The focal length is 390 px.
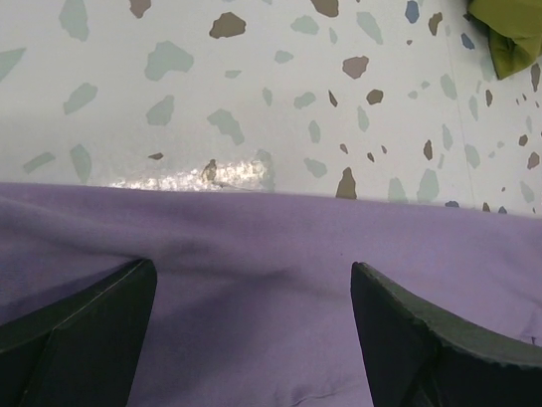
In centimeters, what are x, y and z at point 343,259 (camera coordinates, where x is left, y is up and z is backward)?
(-3.7, -2.9, -19.9)

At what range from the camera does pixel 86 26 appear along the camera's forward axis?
0.479 feet

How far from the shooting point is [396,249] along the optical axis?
21.9 cm

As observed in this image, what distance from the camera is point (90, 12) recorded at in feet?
0.483

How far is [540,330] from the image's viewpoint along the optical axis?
29.3 cm

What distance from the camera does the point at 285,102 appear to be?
0.190m

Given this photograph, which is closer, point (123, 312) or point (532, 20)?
point (123, 312)

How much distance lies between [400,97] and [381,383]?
0.174 m

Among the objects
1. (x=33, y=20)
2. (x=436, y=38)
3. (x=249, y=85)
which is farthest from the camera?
(x=436, y=38)

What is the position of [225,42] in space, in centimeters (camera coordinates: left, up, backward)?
(2.1, 7.3, -17.5)

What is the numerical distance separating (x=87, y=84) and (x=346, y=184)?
13.0cm

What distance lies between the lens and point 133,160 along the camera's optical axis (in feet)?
0.500

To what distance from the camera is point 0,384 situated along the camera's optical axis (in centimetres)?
6.3

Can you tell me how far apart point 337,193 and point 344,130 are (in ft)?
0.113

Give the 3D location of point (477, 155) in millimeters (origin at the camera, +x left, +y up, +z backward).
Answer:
(-144, 33, -268)

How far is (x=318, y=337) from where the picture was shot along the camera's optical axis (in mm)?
190

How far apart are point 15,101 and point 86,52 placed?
31 millimetres

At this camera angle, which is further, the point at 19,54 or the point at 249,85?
the point at 249,85

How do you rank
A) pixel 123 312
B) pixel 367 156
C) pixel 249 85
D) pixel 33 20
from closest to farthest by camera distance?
pixel 123 312, pixel 33 20, pixel 249 85, pixel 367 156

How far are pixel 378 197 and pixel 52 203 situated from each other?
0.524 feet

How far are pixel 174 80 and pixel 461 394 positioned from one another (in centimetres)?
14.8

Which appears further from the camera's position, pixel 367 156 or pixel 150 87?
pixel 367 156

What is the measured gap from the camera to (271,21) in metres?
0.188
